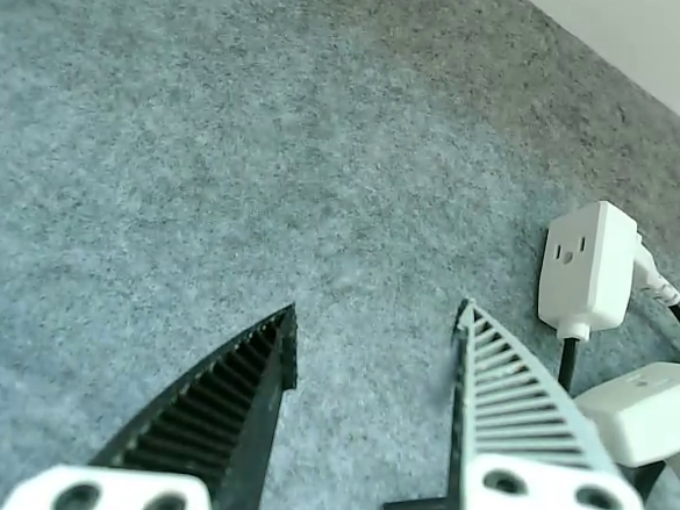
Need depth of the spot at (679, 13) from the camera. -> It's about 29.7 cm away.
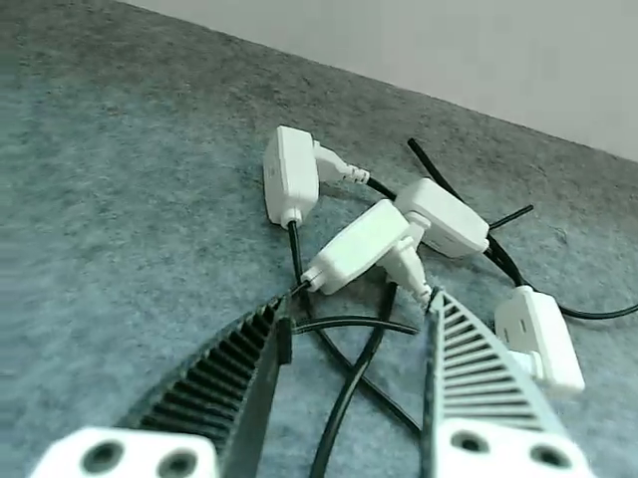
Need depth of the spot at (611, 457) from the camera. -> It's about 22.3 cm away.
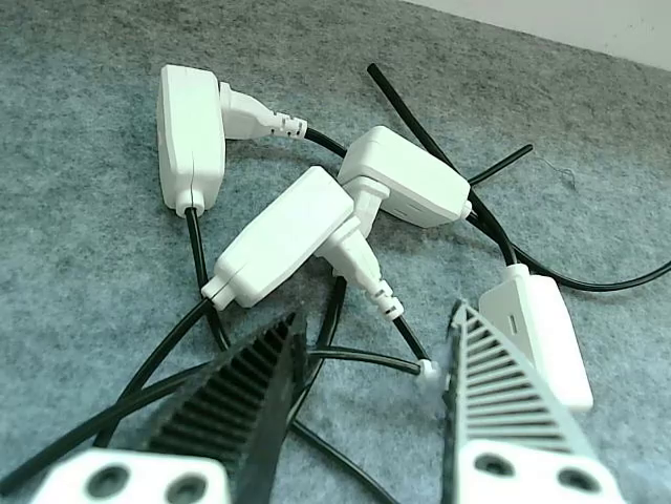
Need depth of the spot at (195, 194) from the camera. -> It's about 18.7 cm away.
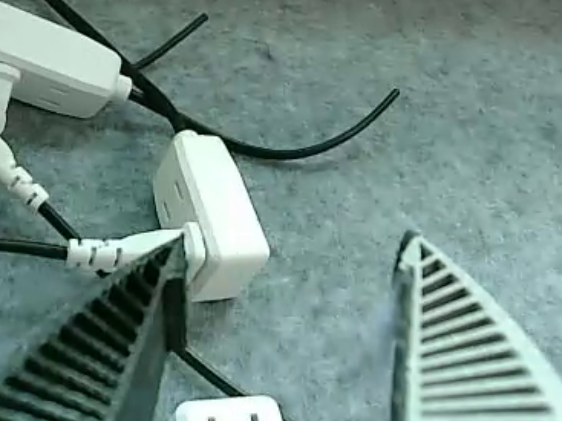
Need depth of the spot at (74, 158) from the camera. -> It's about 27.8 cm away.
